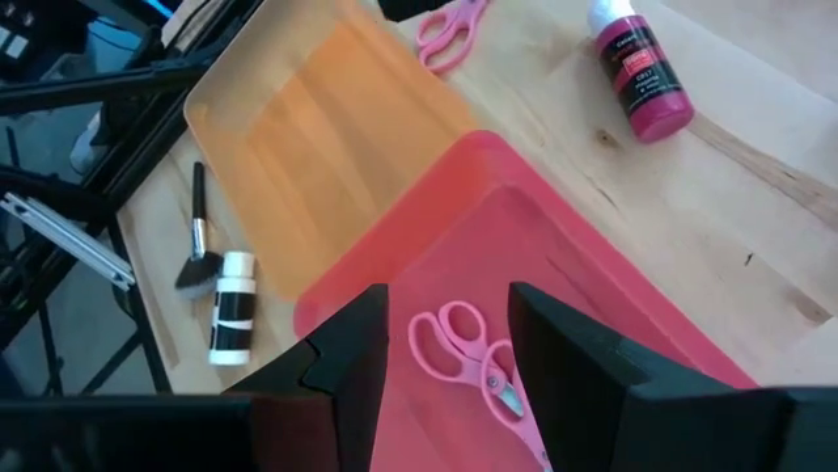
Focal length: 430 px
How much distance separates the camera from the white bottle near 233,308? Give it in centimetres. Answer in JSON. Answer: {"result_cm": 37.3}
Sanity check: how long is the white bottle near 233,308 really? Give it in centimetres. Answer in JSON. Answer: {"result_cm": 10.2}
How far from the camera would you say the pink paint bottle near 638,80 is? Give it in centimetres. Answer in JSON. Answer: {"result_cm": 25.6}
